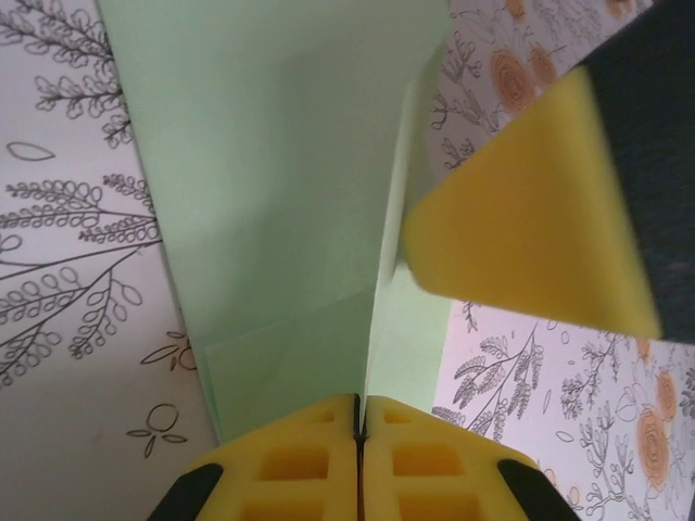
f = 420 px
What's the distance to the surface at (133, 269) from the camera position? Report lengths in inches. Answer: 3.4
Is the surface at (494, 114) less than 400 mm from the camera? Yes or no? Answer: Yes.
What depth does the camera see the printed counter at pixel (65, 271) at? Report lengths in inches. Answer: 3.2
